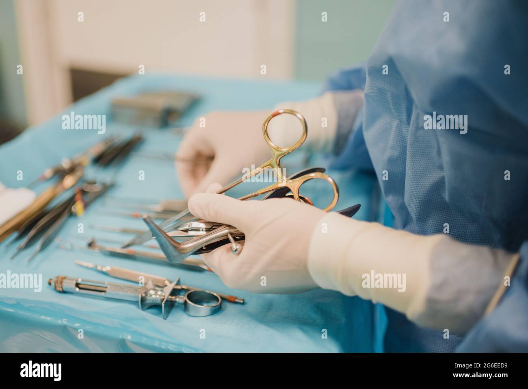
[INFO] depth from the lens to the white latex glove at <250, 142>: 66.9 centimeters.
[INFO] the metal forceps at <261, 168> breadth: 9.2 centimeters.
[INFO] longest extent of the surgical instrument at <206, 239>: 16.0 centimeters.
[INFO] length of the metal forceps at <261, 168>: 18.3 centimeters.
